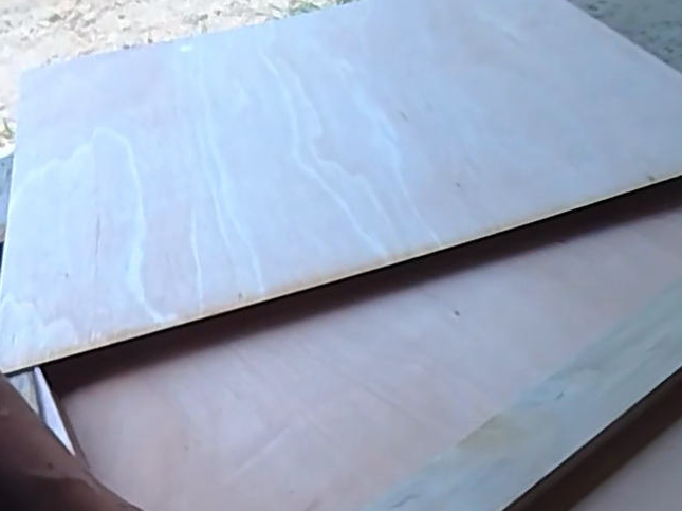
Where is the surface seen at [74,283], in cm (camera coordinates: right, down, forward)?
(-23.6, 2.4, 55.8)

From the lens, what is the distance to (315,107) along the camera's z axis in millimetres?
737

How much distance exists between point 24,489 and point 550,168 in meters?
0.506

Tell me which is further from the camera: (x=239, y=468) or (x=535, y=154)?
(x=535, y=154)

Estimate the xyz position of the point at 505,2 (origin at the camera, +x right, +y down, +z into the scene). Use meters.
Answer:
(0.224, -0.343, 0.863)

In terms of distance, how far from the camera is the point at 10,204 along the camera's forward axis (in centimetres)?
65.0

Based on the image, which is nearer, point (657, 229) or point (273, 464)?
point (273, 464)

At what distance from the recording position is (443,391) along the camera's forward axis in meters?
0.474

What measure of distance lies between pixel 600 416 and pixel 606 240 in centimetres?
21.4

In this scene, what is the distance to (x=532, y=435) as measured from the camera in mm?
412

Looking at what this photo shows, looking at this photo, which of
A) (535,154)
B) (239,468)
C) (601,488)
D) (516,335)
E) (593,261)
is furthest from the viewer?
(535,154)

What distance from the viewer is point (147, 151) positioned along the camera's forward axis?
0.703m

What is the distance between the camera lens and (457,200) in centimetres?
58.6

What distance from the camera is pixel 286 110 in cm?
73.6

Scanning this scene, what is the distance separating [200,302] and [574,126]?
0.413 meters

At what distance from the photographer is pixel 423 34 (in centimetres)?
82.2

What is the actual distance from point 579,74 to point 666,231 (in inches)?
9.56

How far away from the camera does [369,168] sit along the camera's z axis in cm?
63.8

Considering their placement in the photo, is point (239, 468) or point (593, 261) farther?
point (593, 261)

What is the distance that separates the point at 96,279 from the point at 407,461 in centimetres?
31.9

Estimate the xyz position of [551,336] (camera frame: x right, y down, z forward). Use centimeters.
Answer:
(16.2, 6.3, 48.5)

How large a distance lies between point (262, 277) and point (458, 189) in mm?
203

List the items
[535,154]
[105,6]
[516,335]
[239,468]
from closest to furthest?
[239,468] → [516,335] → [535,154] → [105,6]
